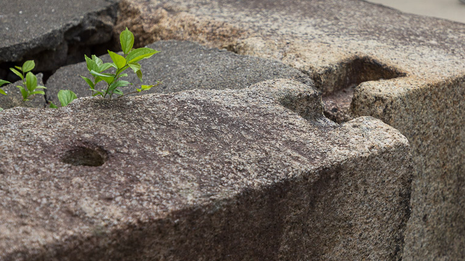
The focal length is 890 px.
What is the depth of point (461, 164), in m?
1.855
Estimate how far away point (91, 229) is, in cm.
126.9
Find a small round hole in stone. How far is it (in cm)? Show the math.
Pixel: (85, 156)
Endpoints: (62, 156), (107, 156)
Apparent span = 107 − 62 = 45 px
True span ≈ 7.0 cm
Depth = focal length × true span ÷ apparent span = 890 × 7.0 ÷ 45 = 138.4 cm
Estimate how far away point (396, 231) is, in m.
1.578
